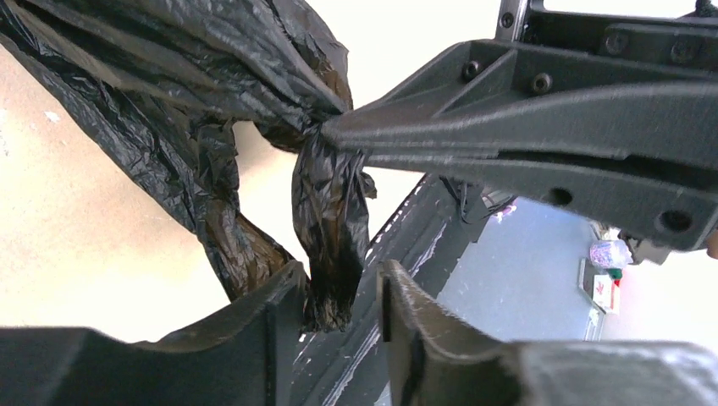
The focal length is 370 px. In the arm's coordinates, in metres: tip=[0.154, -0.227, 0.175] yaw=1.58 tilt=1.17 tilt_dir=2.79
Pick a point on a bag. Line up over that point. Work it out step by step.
Bag: pixel (160, 69)
Where the gripper would land: (210, 272)
Error right in the picture ≈ -0.072 m
Error up in the picture ≈ 0.065 m
Picture right, in the arm's axes = (cos(yaw), sin(yaw)) = (cos(1.58), sin(1.58)) = (-0.009, 1.000)
Picture up, in the arm's axes = (-sin(yaw), cos(yaw)) = (-1.000, -0.009)
Move = error right × picture right + error up × picture up = -0.072 × (-0.009, 1.000) + 0.065 × (-1.000, -0.009) = (-0.064, -0.073) m
Target = tip + move = (0.154, -0.227) + (-0.064, -0.073) = (0.090, -0.300) m
Length of the move = √((-0.064)² + (-0.073)²) = 0.097 m
Lined up before the move (within 0.02 m)? 0.097 ≥ 0.02, so no
